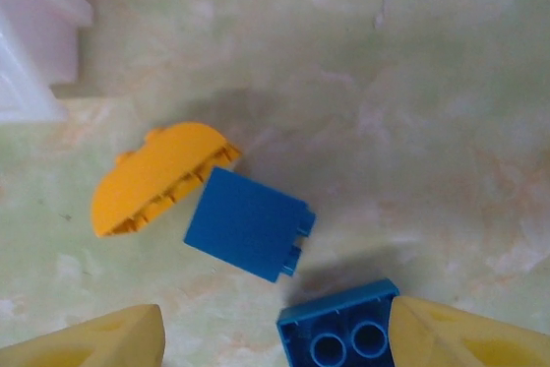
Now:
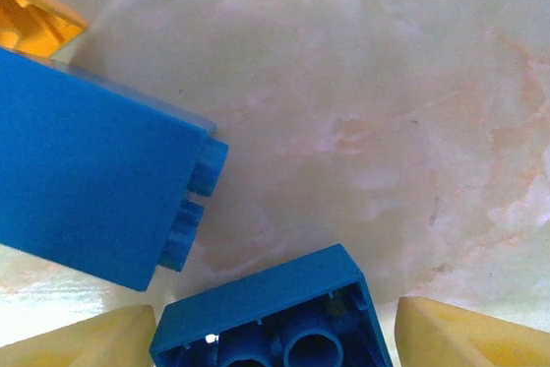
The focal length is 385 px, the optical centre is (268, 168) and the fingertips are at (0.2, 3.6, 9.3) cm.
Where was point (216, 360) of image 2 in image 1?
[310, 336]
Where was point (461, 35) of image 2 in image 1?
[452, 151]
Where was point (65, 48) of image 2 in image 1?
[231, 163]
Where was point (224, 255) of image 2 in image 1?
[313, 282]
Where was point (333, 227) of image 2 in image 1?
[379, 267]
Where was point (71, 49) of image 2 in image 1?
[234, 163]
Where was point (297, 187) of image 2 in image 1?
[356, 241]
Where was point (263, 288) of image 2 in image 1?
[338, 297]
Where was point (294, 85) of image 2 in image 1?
[352, 181]
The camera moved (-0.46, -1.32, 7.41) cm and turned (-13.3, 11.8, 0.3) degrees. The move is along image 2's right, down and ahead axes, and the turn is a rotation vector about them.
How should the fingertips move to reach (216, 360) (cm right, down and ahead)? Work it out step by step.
In image 1: (310, 336)
Lens distortion: small
Corrected for the turn = (310, 336) rotated by (13.3, -11.8, -0.3) degrees = (231, 237)
Shift in y = 237 - 360 = -123 px
Pixels from centre = 237 - 168 = 69 px
Depth = (focal length * move down - pixels from centre * move ahead) / shift = (385 * (-1.32) - 69 * 7.41) / (-123) = (-508.2 - 511.29) / (-123) = -1019.49 / (-123) = 8.3 cm
Right of the camera = (x - centre x) * depth / focal length = (216 - 268) * 8.3 / 385 = -1.1 cm
Down from the camera = (y - centre y) * depth / focal length = (360 - 168) * 8.3 / 385 = 4.1 cm
From the fingertips = (right, down, depth) - fingertips = (-1.1, 4.1, 8.3) - (0.2, 3.6, 9.3) = (-1.3, 0.5, -1.0) cm
Is that point where the fingertips would close? yes
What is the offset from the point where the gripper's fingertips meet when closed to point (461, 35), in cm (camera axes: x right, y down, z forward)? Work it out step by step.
In image 1: (452, 151)
Lens distortion: small
Corrected for the turn = (452, 151) rotated by (13.3, -11.8, -0.3) degrees = (366, 62)
Shift in x = 366 - 461 = -95 px
Pixels from centre = 366 - 268 = 98 px
Depth = (focal length * move right - pixels from centre * move ahead) / shift = (385 * (-0.46) - 98 * 7.41) / (-95) = (-177.1 - 726.18) / (-95) = -903.28 / (-95) = 9.5 cm
Right of the camera = (x - centre x) * depth / focal length = (461 - 268) * 9.5 / 385 = 4.8 cm
Down from the camera = (y - centre y) * depth / focal length = (35 - 168) * 9.5 / 385 = -3.3 cm
From the fingertips = (right, down, depth) - fingertips = (4.8, -3.3, 9.5) - (0.2, 3.6, 9.3) = (4.6, -6.9, 0.2) cm
Is that point where the fingertips would close? no
